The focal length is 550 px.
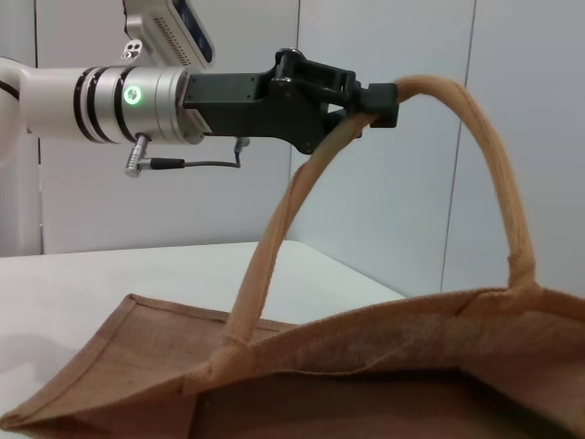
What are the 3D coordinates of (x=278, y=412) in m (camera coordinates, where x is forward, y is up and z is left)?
(0.364, -0.125, 0.013)

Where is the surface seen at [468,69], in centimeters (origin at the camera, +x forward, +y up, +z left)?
(54.4, 14.7, -16.6)

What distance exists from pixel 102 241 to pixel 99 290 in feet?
0.584

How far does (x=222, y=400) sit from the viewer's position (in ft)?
1.220

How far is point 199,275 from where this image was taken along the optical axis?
66.5cm

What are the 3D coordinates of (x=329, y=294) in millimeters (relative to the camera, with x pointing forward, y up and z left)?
(617, -83, -34)

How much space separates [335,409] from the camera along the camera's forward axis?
0.371 m

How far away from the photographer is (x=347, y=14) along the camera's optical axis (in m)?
0.715

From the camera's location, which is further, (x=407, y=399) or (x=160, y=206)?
(x=160, y=206)

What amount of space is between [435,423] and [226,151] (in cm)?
54.9

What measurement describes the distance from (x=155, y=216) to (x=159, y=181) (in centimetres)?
5.0

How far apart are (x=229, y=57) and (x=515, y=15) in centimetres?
41.0

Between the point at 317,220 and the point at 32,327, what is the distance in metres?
0.420

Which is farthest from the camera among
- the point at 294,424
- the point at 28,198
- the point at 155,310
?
the point at 28,198

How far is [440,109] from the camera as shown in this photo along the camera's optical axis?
22.78 inches

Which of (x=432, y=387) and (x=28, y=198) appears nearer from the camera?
(x=432, y=387)

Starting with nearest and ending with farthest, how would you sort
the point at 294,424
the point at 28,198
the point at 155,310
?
the point at 294,424 → the point at 155,310 → the point at 28,198

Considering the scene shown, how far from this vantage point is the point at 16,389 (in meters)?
0.387

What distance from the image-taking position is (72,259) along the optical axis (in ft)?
2.323

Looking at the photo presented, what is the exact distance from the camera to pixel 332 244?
0.773m

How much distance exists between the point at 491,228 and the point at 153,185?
1.521ft

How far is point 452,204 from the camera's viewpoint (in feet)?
1.876
